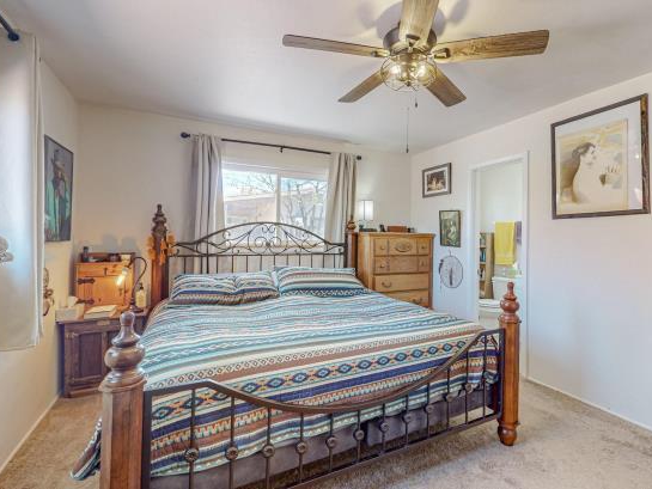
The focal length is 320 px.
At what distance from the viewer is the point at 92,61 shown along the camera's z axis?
2224mm

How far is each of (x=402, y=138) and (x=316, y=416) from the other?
3.39m

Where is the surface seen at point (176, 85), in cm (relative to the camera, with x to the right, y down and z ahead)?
(-124, -131, 259)

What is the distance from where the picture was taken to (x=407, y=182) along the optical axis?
475 cm

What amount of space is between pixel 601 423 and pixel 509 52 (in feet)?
8.83

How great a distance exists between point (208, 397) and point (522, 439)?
2126mm

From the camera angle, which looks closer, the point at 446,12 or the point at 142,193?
the point at 446,12

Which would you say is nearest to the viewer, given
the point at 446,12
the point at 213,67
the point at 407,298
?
the point at 446,12

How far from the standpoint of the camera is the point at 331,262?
409 centimetres

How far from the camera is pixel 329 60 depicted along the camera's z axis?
2.22 metres

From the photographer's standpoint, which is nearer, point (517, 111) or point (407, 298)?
point (517, 111)

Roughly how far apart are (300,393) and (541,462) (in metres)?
1.62

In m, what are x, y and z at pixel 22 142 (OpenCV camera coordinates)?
(-1.64, -0.55, 1.67)

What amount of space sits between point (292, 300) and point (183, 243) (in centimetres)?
140

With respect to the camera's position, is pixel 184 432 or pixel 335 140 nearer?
pixel 184 432

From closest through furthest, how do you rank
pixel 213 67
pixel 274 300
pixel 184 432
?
pixel 184 432 → pixel 213 67 → pixel 274 300

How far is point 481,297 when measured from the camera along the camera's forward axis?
5.65m

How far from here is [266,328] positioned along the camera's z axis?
1.94 meters

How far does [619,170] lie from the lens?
2583 mm

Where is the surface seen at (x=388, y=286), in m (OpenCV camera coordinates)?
(0.72, 0.49, 3.75)

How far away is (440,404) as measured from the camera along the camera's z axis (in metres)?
1.91

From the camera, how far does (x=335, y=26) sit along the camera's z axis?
6.16 feet

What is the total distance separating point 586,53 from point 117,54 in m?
3.14
